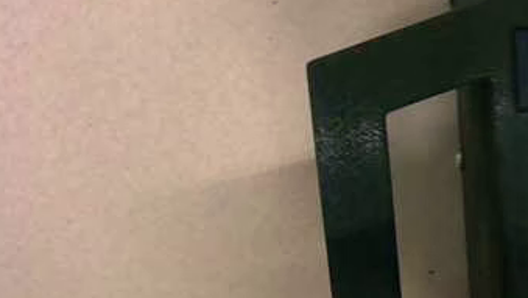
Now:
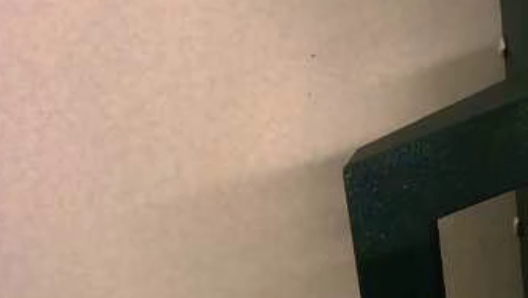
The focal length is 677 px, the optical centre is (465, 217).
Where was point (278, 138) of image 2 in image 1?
[240, 78]
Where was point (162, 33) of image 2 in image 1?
out of view
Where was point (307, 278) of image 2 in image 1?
[264, 213]
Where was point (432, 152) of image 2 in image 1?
[384, 52]
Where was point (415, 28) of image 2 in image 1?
out of view
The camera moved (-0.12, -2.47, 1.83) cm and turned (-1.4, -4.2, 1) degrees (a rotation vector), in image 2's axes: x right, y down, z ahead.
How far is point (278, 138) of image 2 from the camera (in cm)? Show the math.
Match in image 1: (240, 78)
Lens distortion: small
Corrected for the turn = (240, 78) rotated by (1.4, 4.2, -1) degrees = (290, 67)
Disparity in y = 67 − 138 = -71 px
Pixels from centre = 67 − 217 = -150 px
Depth = (focal length × move down − pixels from centre × move ahead) ÷ disparity = (677 × (-2.47) − (-150) × 1.83) ÷ (-71) = (-1672.19 − (-274.5)) ÷ (-71) = -1397.69 ÷ (-71) = 19.7 cm
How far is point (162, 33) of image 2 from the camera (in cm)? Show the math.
Match in image 1: out of view, so can't triangulate
Depth ≈ 18.9 cm
